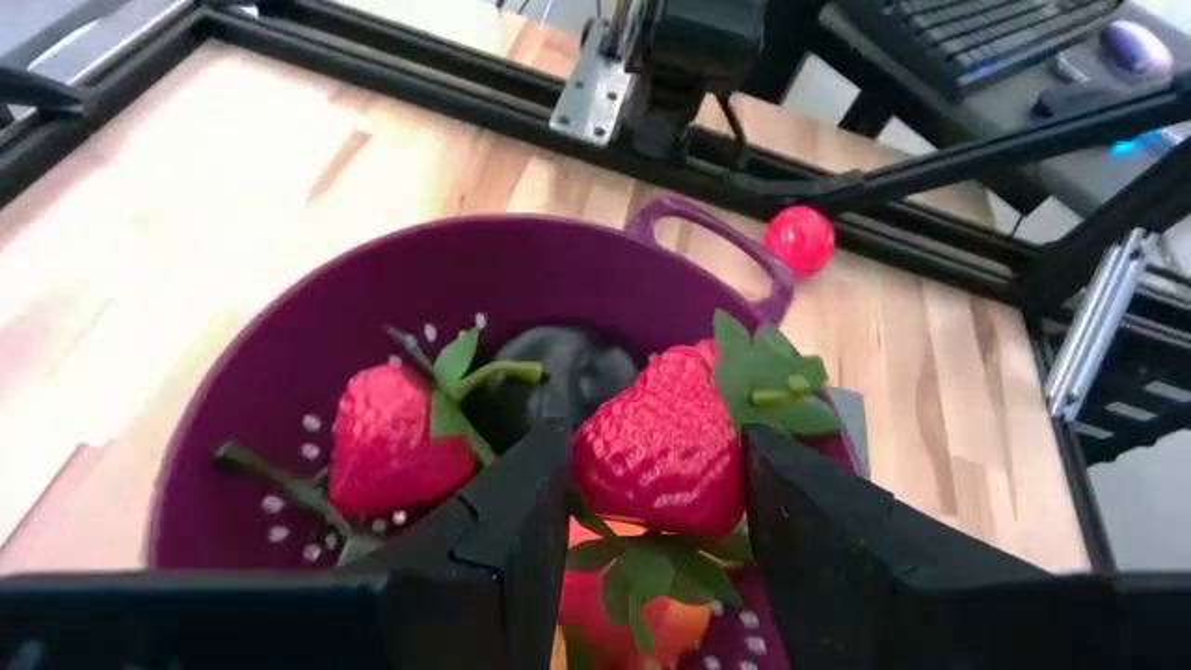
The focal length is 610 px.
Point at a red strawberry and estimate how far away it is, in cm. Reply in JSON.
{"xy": [389, 442], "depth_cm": 13.3}
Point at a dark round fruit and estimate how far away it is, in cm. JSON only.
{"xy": [557, 365], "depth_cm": 16.0}
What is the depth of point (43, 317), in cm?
33.2
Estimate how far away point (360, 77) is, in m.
0.488
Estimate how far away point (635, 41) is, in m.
0.421
